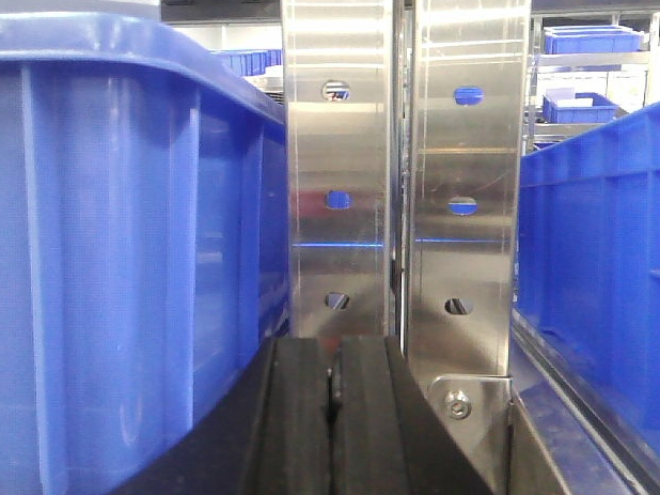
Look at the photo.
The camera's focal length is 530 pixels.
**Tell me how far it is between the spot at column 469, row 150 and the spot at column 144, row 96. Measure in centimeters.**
Approximately 13.2 centimeters

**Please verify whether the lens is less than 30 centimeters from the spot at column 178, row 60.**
Yes

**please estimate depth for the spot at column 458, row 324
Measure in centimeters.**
Approximately 22.2 centimeters

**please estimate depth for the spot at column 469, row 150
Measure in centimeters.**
Approximately 22.4 centimeters

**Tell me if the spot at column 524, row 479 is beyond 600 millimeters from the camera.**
No

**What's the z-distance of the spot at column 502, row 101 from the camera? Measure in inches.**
Approximately 9.1 inches

